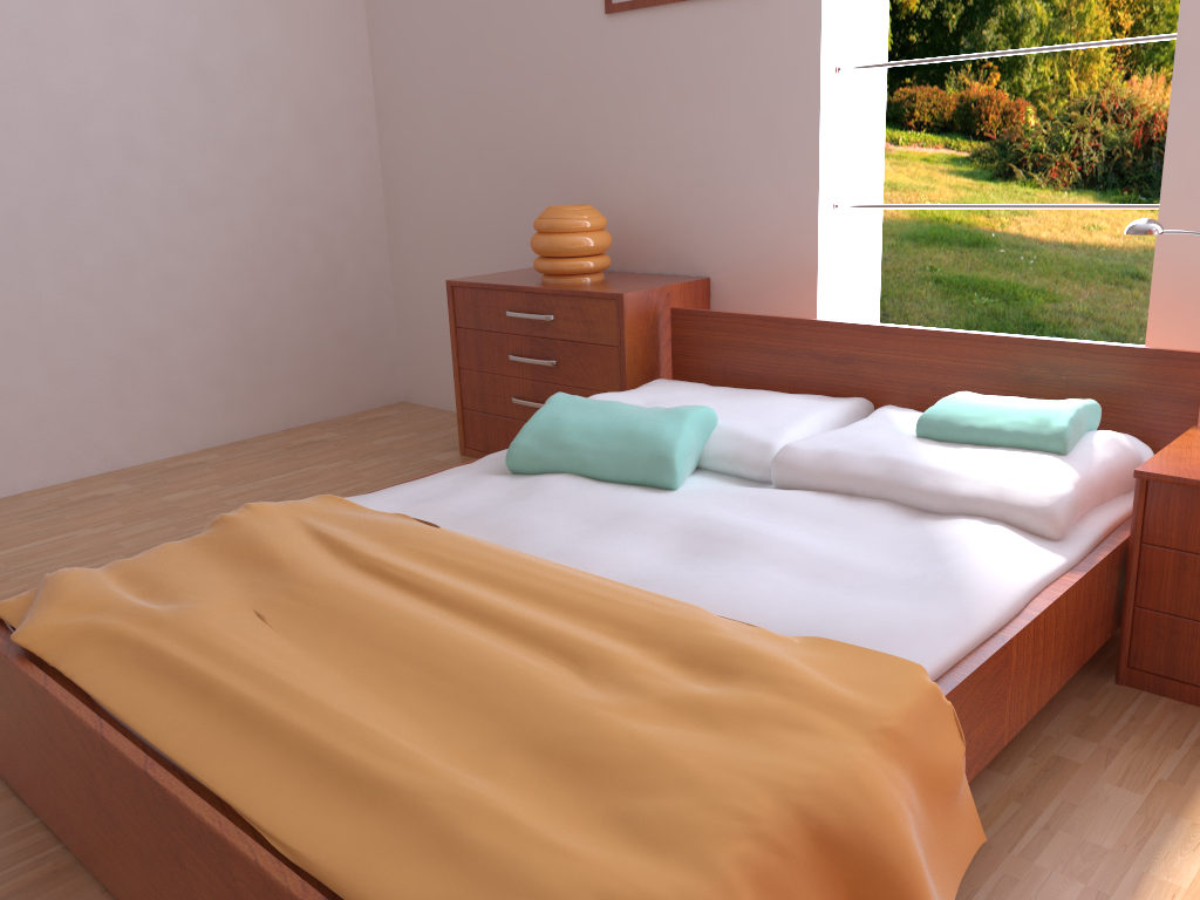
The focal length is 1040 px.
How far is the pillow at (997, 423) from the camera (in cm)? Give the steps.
Endpoints: (919, 417), (1096, 429)
Real size ≈ 38.0 cm
Size in the image = sqrt((1096 - 919)^2 + (429 - 417)^2) = 177 px
Depth = focal length * real size / size in the image = 1040 * 38.0 / 177 = 223.3 cm
